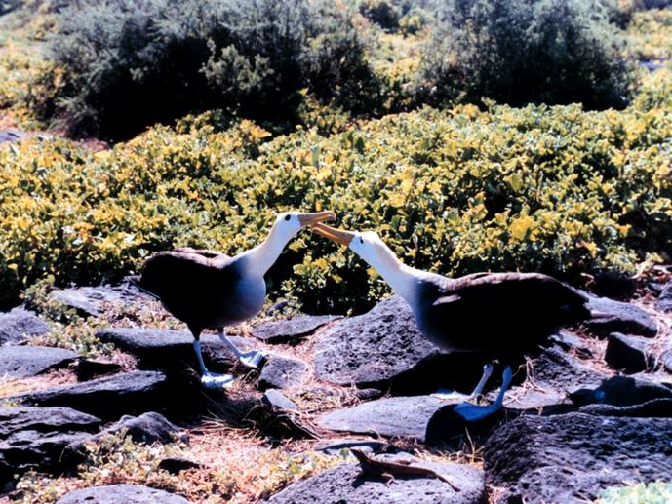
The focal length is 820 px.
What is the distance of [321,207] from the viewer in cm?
774

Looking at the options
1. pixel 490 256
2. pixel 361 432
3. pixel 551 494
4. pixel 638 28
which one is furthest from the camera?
pixel 638 28

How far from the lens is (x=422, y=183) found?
757 cm

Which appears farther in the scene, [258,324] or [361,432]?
[258,324]

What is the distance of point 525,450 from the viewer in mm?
3794

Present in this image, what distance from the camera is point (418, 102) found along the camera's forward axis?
1287 centimetres

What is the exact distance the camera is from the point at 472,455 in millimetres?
4383

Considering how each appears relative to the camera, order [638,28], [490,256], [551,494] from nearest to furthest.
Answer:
[551,494]
[490,256]
[638,28]

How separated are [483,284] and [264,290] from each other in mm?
1515

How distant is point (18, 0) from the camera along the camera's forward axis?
98.6 ft

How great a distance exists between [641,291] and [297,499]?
413 cm

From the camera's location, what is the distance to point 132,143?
35.1 ft

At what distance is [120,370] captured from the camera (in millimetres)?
5563

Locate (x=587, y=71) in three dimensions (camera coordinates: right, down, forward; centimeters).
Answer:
(372, -267, 1214)

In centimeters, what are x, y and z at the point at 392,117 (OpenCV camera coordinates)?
(79, -187, 1144)

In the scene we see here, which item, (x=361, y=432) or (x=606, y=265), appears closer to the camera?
(x=361, y=432)

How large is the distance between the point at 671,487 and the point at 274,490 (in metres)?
1.84

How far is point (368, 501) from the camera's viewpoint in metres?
3.57

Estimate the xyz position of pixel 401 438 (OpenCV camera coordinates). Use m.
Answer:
(0.37, 1.04, 4.59)

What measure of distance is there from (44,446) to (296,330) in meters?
2.42

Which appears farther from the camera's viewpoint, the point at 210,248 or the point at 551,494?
the point at 210,248

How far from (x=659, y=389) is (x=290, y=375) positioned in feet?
7.75

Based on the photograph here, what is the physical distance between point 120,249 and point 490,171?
350cm
